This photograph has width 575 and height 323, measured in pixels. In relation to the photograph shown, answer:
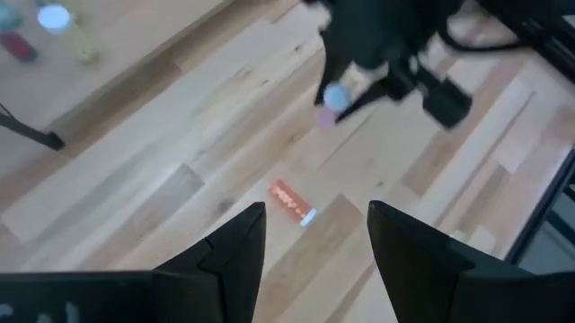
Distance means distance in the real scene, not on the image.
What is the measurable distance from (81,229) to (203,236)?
0.450 ft

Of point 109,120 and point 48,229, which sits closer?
point 48,229

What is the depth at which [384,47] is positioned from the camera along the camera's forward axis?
179 mm

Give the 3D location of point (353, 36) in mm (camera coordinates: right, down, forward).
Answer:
(41, -83, 187)

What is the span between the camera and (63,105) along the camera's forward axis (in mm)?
317

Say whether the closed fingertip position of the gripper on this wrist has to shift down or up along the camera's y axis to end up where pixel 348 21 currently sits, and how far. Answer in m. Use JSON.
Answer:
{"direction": "up", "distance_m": 0.110}

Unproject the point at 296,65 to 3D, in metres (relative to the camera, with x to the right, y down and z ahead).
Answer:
(0.008, -0.146, 0.428)

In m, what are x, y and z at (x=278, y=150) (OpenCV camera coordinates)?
(-0.016, -0.019, 0.391)

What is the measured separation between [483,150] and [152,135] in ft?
1.567

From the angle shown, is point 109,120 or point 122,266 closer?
point 122,266

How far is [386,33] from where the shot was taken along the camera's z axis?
0.174m

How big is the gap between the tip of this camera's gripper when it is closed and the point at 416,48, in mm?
171

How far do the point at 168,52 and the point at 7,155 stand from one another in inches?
8.89

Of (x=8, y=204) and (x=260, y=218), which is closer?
(x=260, y=218)

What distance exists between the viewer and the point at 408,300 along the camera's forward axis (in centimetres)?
7.8

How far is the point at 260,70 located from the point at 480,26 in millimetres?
400

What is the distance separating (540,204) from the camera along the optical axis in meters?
0.433

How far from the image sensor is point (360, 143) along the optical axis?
413 mm

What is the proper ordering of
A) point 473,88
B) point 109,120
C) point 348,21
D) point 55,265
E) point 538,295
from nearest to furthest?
point 538,295 → point 348,21 → point 55,265 → point 109,120 → point 473,88

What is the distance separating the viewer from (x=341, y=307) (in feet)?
1.160

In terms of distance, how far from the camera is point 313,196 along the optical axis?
0.383 meters

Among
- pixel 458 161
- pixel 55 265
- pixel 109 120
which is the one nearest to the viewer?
pixel 55 265

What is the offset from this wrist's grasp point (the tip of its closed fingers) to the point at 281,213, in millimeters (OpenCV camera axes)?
(-21, 44, 261)

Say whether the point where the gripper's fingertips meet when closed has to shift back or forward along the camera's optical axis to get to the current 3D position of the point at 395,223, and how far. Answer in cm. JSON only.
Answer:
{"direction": "back", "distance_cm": 2.6}

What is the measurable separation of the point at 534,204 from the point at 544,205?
1.6 cm

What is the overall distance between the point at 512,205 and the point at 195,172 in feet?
1.491

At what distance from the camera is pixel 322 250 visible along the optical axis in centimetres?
36.7
